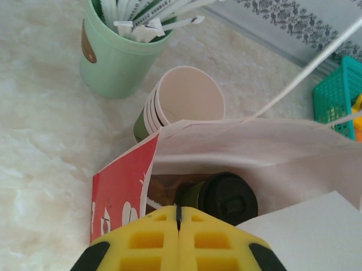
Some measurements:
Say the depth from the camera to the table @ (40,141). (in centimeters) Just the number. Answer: 31.4
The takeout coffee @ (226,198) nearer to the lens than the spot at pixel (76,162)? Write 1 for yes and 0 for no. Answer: 1
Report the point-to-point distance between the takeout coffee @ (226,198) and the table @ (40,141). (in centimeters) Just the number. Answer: 26.8
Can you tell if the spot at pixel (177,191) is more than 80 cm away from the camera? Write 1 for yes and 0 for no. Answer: 0
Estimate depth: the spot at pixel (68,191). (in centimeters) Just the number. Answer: 31.5
